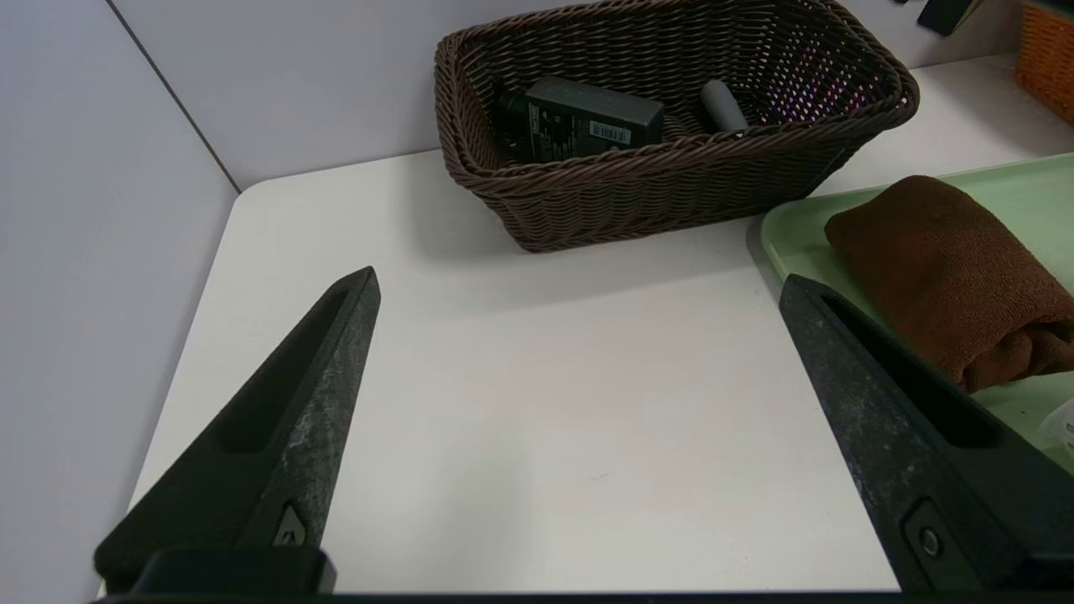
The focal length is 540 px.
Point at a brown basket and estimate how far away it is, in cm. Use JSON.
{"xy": [671, 179], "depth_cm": 34.4}
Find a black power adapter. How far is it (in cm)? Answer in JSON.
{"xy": [587, 118], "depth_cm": 38.7}
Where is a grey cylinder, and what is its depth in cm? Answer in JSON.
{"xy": [722, 104], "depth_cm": 44.1}
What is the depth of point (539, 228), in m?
0.375
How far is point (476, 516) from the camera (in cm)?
29.3
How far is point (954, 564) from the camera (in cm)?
7.0
